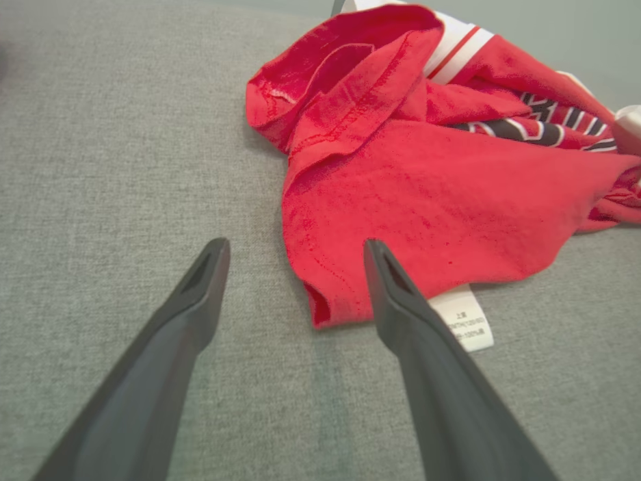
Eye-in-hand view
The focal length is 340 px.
<question>Tell me how far into the scene the point at column 336, row 158 sits, measured from the camera.
A: 158 mm
B: 225 mm
C: 321 mm</question>
<answer>A</answer>
<question>Can you tell if the point at column 615, row 164 is closer to the camera than the point at column 483, row 239?
A: Yes
B: No</question>
<answer>B</answer>
<question>Could you estimate how much farther the point at column 566, row 313 is from the camera than the point at column 4, row 347?
A: 28 mm
B: 46 mm
C: 17 mm
D: 75 mm</question>
<answer>D</answer>
<question>Depth reading at the point at column 85, row 55?
A: 185 mm
B: 92 mm
C: 374 mm</question>
<answer>A</answer>
<question>Guess how far the point at column 200, row 130 is from the lens.
A: 531 mm
B: 171 mm
C: 934 mm
D: 302 mm</question>
<answer>B</answer>
